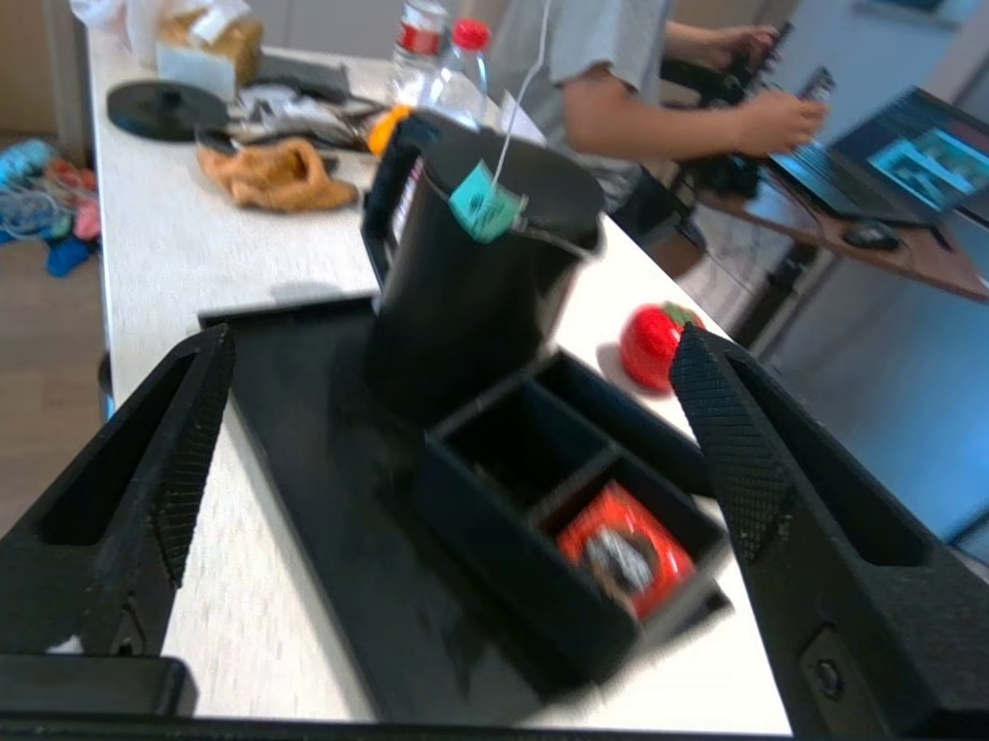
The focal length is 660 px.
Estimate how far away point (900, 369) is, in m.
1.493
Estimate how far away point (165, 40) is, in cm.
82.4
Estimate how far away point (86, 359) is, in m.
1.617
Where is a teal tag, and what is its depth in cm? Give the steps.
Pixel: (484, 202)
Edge pixels: (461, 183), (508, 229)
Size in pixels = √((508 - 461)² + (229 - 183)²) = 66 px
Real size ≈ 3.9 cm
Distance from the camera = focal length · real size / size in pixels = 660 · 3.9 / 66 = 39.0 cm
